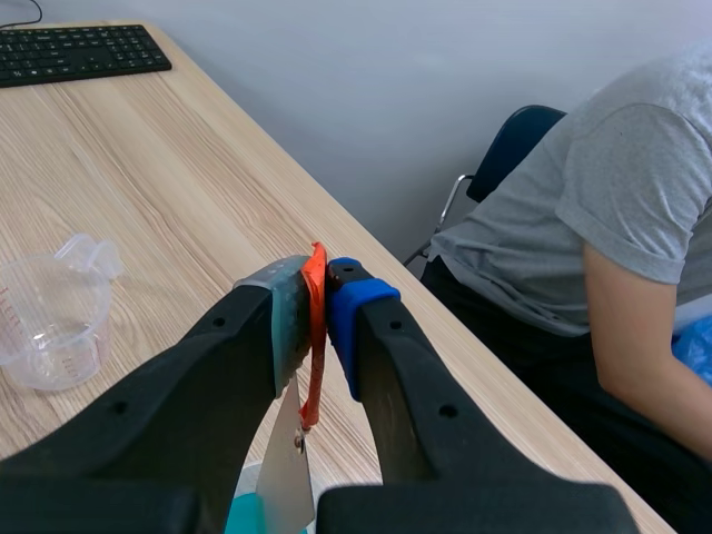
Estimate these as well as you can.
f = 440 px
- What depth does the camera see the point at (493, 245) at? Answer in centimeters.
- I'd estimate 75.5 centimeters.
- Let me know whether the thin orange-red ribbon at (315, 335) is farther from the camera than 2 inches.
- Yes.
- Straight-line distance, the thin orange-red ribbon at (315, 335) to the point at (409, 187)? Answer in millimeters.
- It comes to 961 millimeters.
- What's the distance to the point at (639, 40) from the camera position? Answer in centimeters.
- Somewhere near 78.8 centimeters.
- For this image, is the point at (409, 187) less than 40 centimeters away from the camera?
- No.
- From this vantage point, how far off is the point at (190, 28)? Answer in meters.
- Around 0.777 meters.
